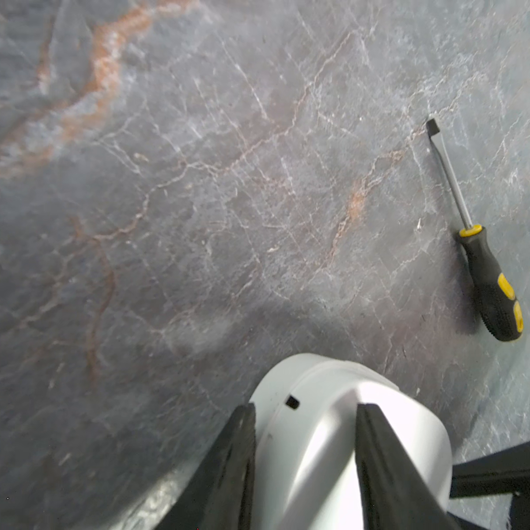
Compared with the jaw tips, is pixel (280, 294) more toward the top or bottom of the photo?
top

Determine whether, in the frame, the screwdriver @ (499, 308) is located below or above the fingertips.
above

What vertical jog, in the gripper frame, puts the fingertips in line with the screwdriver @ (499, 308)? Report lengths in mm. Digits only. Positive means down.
32

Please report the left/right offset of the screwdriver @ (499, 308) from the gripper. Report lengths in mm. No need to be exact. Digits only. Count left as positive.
-135

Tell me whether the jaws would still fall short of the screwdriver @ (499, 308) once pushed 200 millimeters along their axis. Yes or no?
no

